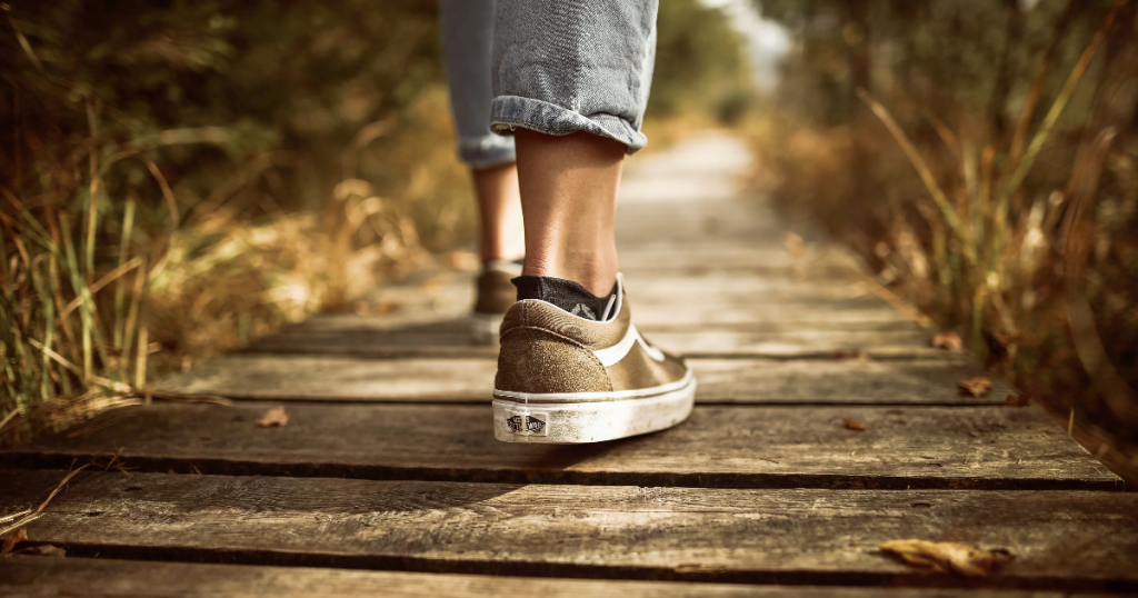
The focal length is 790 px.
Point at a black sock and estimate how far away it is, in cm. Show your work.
Position in the image: (565, 295)
Edges: (511, 281), (614, 305)
Span in pixels = √((614 − 511)² + (305 − 281)²) = 106 px
True span ≈ 6.5 cm
Depth = focal length × true span / span in pixels = 790 × 6.5 / 106 = 48.4 cm
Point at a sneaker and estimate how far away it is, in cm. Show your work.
Position in the image: (582, 377)
Edges: (499, 368), (695, 386)
Span in pixels = √((695 − 499)² + (386 − 368)²) = 197 px
True span ≈ 11.7 cm
Depth = focal length × true span / span in pixels = 790 × 11.7 / 197 = 46.9 cm
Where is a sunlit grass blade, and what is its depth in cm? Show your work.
Position in the image: (920, 170)
Edges: (859, 88), (974, 261)
Span in pixels = √((974 − 859)² + (261 − 88)²) = 208 px
True span ≈ 19.9 cm
Depth = focal length × true span / span in pixels = 790 × 19.9 / 208 = 75.6 cm
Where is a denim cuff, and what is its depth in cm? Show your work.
Position in the image: (561, 121)
Edges: (491, 109), (647, 138)
Span in pixels = √((647 − 491)² + (138 − 109)²) = 159 px
True span ≈ 9.2 cm
Depth = focal length × true span / span in pixels = 790 × 9.2 / 159 = 45.7 cm
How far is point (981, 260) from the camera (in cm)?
75.0
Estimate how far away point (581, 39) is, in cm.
46.0
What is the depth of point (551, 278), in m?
0.490
